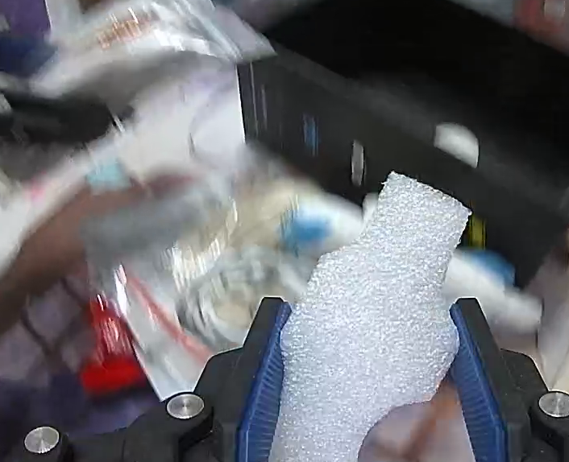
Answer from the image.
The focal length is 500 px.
The depth of the point at <32, 291> is 22.4 cm.
When the point at <440, 404> and the point at <158, 130> are compared by camera distance, the farther is the point at <158, 130>.
The actual distance between the point at <32, 291> and the point at <158, 130> is close to 11.9 cm.
Along the camera's viewing axis, the point at <348, 57> is 29.5 cm out.
The point at <171, 249> has a depth from the camera of 23.4 cm.
